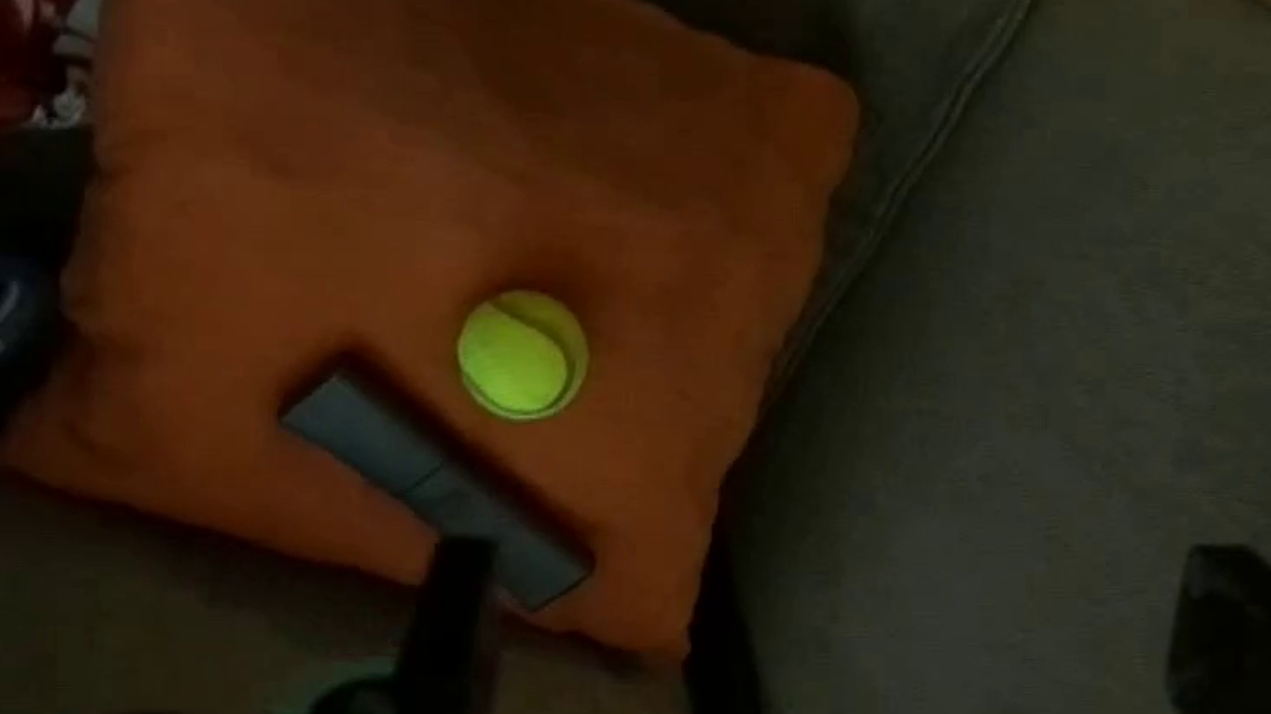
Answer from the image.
What gripper opening do I need for the tennis ball at (x=523, y=345) (inches)?
2.4 inches
Give me the depth of the tennis ball at (x=523, y=345). (Unit: inches)
23.5 inches
